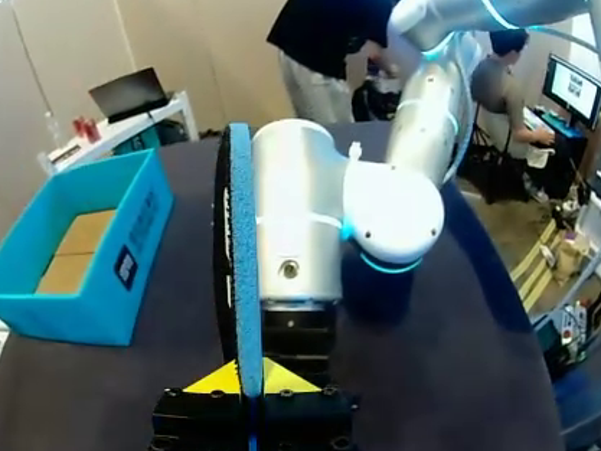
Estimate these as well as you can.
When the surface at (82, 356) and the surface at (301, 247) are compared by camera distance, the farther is the surface at (82, 356).
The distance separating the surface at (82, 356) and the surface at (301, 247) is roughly 0.4 meters.
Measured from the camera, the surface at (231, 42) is 1.9 meters away.
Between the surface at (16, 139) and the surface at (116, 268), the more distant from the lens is the surface at (16, 139).
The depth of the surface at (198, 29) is 1.8 meters.
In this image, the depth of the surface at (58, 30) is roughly 1.4 meters.
